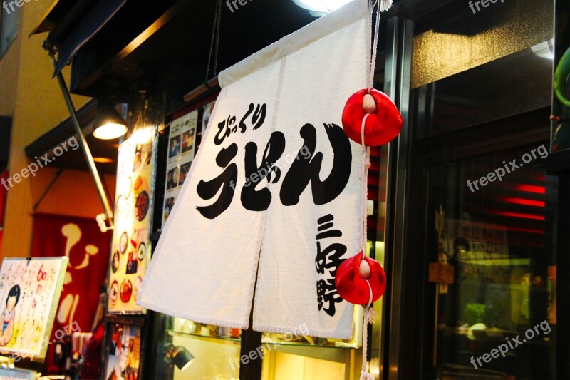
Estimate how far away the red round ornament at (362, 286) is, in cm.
291.4
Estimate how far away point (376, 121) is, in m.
3.064
